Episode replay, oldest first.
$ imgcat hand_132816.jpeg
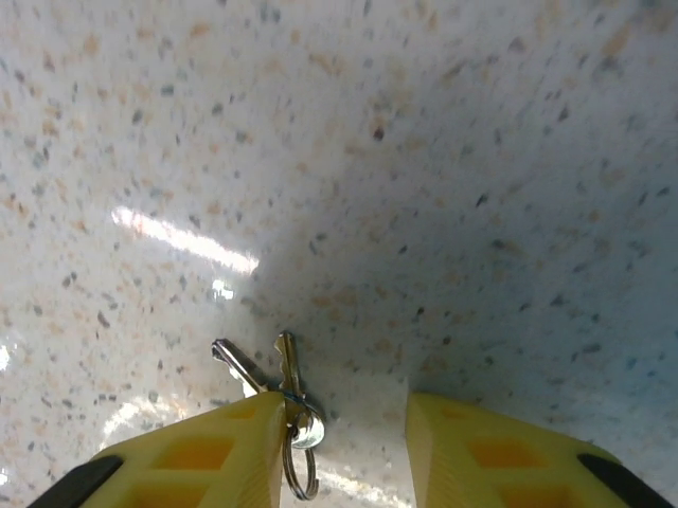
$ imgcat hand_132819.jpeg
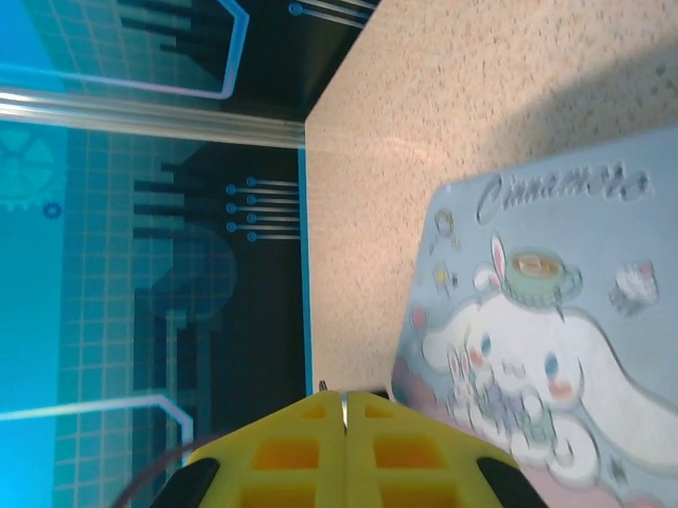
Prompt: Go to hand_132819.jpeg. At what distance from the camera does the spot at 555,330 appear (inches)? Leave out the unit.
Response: 6.0

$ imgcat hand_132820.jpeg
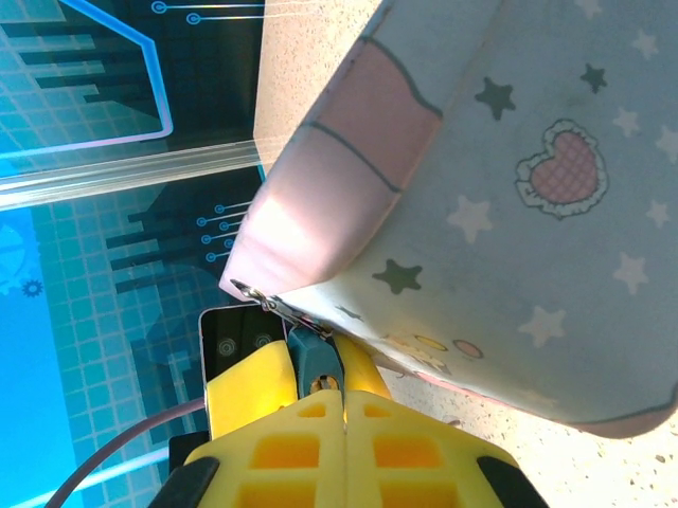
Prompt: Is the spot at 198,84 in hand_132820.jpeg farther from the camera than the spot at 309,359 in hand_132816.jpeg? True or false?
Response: true

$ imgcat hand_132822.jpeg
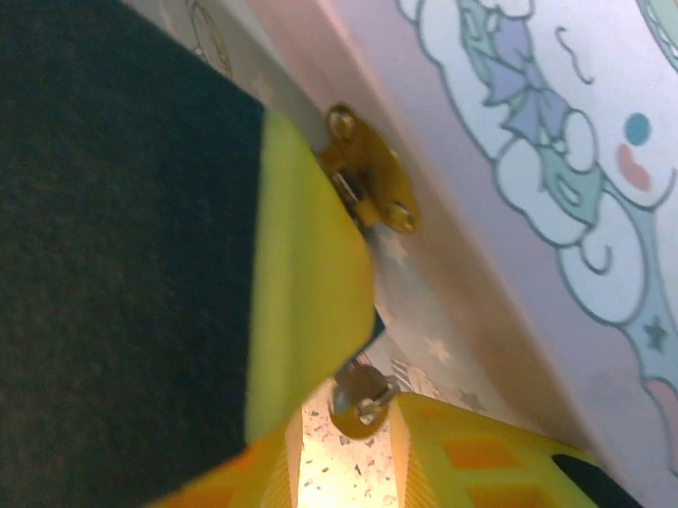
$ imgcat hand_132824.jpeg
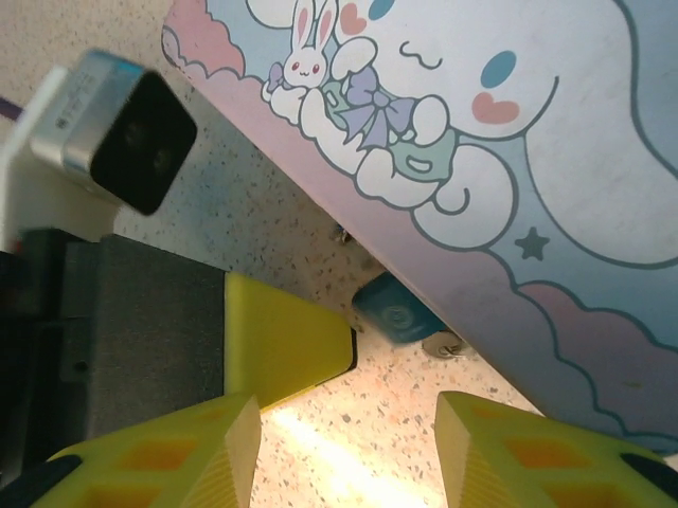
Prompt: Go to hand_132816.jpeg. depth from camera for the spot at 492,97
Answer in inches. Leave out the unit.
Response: 2.7

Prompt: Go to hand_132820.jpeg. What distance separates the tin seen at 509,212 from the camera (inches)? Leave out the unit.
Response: 2.3

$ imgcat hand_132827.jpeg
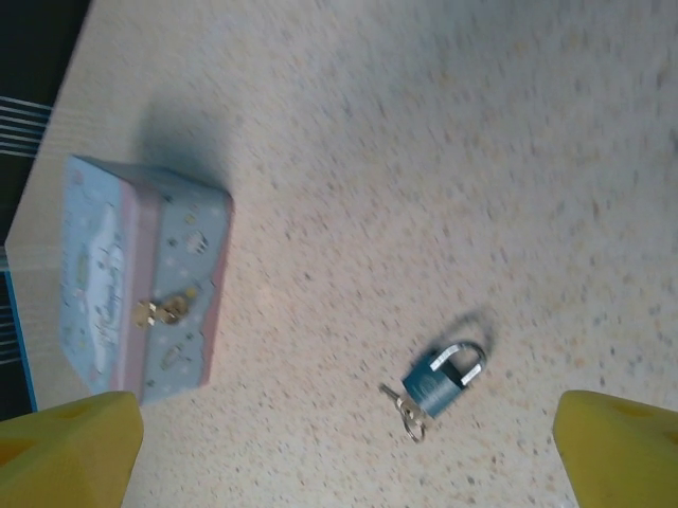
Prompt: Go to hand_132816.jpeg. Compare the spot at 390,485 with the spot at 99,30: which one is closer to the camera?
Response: spot at 99,30

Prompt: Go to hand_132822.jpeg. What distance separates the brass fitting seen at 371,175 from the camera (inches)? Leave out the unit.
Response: 2.4

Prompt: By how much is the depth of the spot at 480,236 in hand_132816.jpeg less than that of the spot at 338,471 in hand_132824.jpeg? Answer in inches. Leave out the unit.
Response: 3.6

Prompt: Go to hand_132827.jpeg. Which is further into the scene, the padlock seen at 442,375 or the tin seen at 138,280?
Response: tin

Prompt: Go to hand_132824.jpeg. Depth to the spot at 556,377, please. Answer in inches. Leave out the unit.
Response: 2.8

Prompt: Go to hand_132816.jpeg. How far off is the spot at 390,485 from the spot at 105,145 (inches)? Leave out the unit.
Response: 3.9

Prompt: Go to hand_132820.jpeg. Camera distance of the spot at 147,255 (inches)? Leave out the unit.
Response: 29.9

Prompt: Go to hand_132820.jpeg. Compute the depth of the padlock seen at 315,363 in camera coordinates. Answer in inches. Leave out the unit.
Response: 4.5

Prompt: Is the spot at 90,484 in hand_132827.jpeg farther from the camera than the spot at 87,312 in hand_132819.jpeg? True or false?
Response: false

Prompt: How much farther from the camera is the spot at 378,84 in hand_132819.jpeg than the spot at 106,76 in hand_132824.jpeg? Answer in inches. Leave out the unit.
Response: 14.2

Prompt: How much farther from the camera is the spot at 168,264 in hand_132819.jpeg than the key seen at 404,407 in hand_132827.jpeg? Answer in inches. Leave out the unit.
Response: 20.6

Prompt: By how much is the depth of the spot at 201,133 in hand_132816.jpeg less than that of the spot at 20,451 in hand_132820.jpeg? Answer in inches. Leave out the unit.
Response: 21.8

